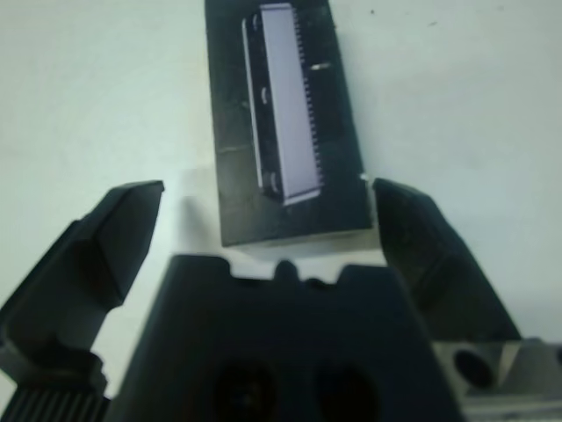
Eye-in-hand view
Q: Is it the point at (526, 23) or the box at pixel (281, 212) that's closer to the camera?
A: the box at pixel (281, 212)
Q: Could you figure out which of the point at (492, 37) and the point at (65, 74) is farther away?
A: the point at (65, 74)
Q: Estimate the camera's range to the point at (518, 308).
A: around 100 mm
